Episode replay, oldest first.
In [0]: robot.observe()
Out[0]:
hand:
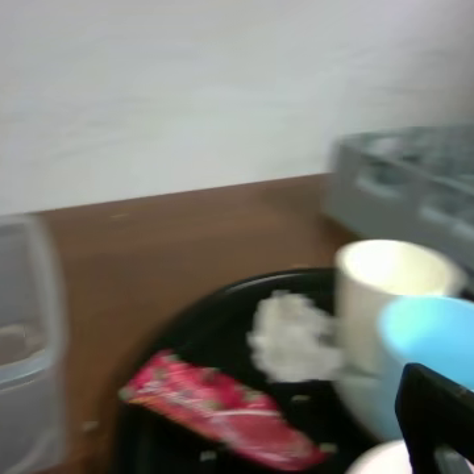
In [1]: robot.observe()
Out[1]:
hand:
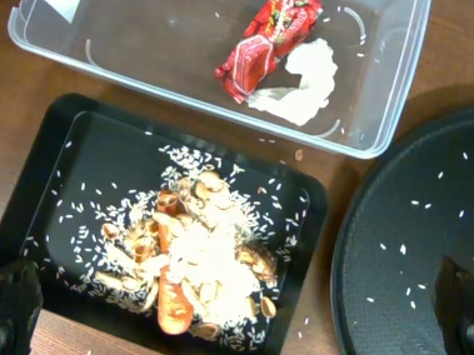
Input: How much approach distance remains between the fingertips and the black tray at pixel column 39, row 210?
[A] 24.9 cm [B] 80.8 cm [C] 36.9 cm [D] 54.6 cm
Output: [A] 24.9 cm
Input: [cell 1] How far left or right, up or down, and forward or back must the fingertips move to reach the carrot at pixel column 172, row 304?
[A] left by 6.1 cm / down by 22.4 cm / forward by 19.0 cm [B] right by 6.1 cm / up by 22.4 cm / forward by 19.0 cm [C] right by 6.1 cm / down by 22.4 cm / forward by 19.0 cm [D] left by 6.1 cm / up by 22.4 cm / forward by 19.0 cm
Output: [A] left by 6.1 cm / down by 22.4 cm / forward by 19.0 cm
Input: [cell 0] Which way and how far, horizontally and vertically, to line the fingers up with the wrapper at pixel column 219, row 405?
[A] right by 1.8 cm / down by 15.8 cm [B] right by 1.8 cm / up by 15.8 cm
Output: [A] right by 1.8 cm / down by 15.8 cm
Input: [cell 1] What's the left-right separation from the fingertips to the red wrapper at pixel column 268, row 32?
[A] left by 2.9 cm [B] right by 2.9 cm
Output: [B] right by 2.9 cm
